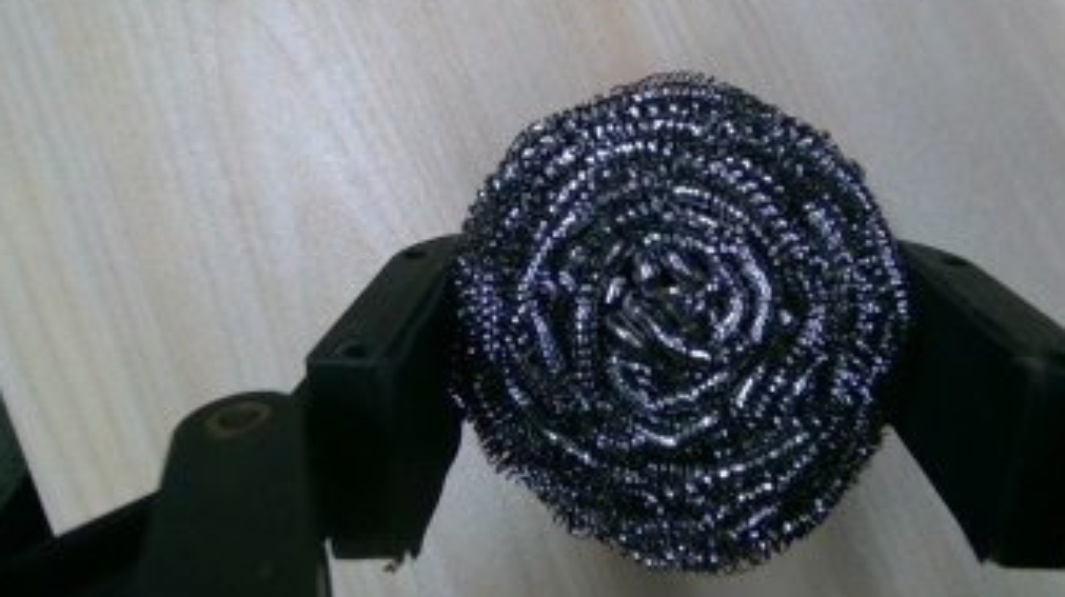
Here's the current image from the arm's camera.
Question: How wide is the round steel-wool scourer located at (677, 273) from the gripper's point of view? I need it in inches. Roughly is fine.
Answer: 2 in

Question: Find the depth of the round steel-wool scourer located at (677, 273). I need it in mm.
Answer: 78 mm

